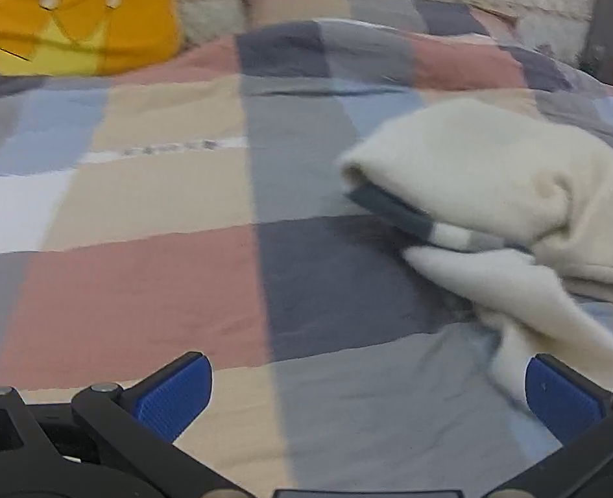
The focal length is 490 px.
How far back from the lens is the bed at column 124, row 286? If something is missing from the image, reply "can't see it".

Maybe 0.40 metres.

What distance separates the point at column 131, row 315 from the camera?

That's 0.37 metres.

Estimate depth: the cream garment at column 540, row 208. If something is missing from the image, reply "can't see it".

I'd estimate 0.40 metres.

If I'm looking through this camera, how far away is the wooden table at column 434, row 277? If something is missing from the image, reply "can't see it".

can't see it

